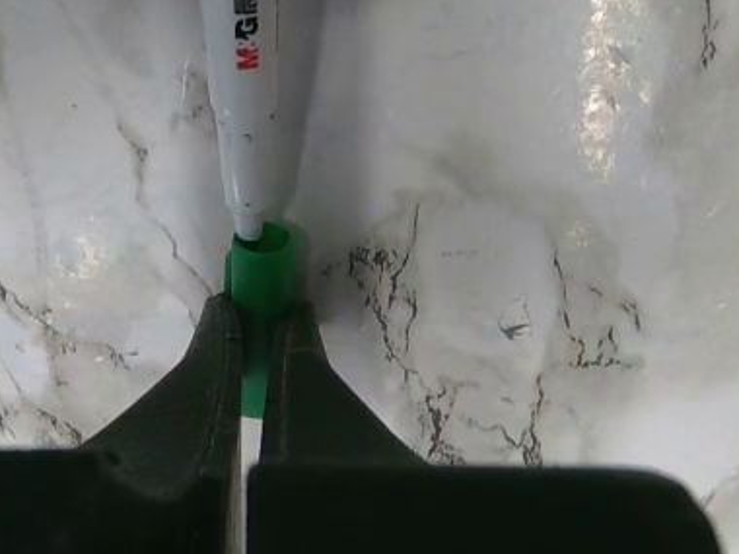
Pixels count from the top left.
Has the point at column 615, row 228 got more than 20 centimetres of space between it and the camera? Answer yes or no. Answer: no
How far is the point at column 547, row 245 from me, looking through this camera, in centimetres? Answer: That's 14.4 centimetres.
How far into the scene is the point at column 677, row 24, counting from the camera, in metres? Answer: Its depth is about 0.122 metres.
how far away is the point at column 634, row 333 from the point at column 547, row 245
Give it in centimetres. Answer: About 2.7 centimetres apart.
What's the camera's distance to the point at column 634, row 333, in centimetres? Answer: Roughly 15.4 centimetres from the viewpoint.
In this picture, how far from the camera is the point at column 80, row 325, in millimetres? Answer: 157 millimetres, roughly.
